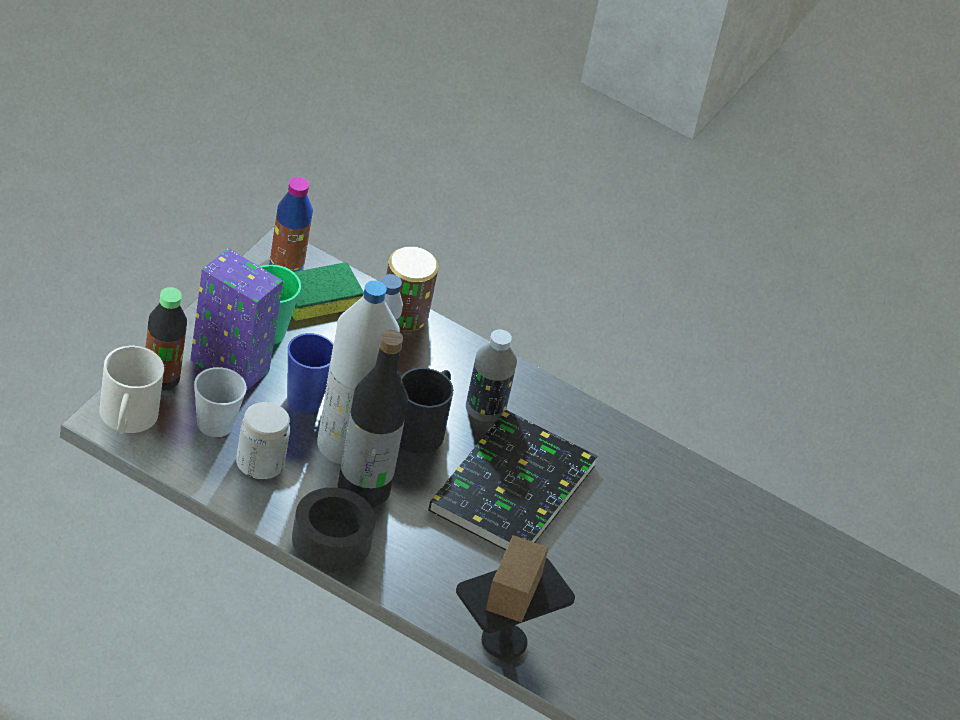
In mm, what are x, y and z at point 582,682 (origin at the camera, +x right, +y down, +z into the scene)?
(139, 439, 4614)

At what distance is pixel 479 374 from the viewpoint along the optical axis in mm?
4883

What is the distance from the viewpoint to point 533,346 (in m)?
6.381

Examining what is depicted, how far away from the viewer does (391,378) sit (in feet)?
15.208

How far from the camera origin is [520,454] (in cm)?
487.3

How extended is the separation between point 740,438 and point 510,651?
1.743 metres

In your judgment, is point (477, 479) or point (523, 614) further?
point (477, 479)

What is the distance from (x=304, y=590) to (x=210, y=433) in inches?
42.53

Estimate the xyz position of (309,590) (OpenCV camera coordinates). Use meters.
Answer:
(-0.295, 0.399, 5.867)

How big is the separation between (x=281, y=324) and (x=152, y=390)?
0.266 m

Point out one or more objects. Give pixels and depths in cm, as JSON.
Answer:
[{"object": "cup", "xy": [218, 400], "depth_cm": 485.6}, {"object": "mug", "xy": [426, 409], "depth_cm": 480.9}]

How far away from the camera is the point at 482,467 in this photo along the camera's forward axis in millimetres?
4844

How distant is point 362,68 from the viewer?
688.0 cm

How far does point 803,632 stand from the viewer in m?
4.740

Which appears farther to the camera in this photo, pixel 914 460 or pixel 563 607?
pixel 914 460

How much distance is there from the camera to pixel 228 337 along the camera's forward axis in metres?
4.855

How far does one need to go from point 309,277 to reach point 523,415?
38.8 cm

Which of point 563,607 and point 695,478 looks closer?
point 563,607
